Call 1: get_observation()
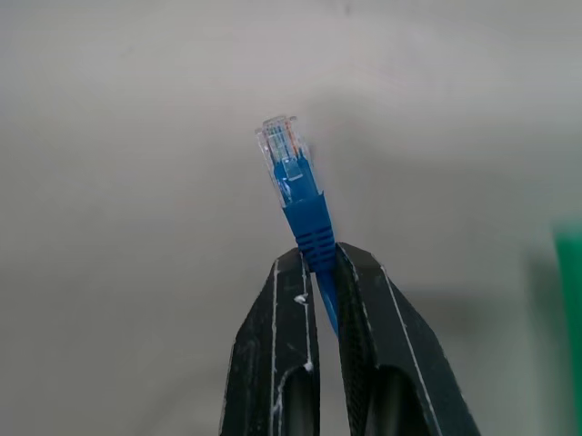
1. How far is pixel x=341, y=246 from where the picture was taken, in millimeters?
~91 millimetres
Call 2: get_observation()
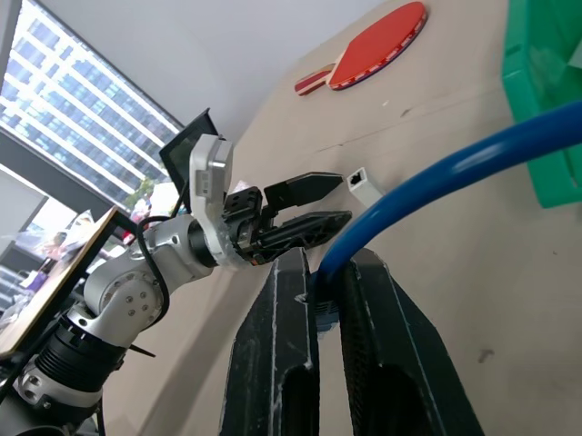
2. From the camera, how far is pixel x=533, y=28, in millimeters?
~180 millimetres
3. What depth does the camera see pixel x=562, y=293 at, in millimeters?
~157 millimetres
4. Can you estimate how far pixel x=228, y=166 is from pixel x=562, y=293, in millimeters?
~230 millimetres
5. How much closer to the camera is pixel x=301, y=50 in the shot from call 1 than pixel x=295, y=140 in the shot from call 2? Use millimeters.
414 millimetres
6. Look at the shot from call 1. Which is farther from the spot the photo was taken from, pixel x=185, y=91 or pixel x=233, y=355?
Pixel x=185, y=91
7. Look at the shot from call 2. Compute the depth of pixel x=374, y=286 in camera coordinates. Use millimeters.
~72 millimetres
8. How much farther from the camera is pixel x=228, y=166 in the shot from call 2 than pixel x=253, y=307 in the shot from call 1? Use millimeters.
221 millimetres
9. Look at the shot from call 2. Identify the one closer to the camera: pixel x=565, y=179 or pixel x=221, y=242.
Pixel x=565, y=179
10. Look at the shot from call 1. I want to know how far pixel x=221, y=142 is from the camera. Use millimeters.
~115 millimetres
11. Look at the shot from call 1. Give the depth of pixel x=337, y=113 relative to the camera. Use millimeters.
~119 millimetres
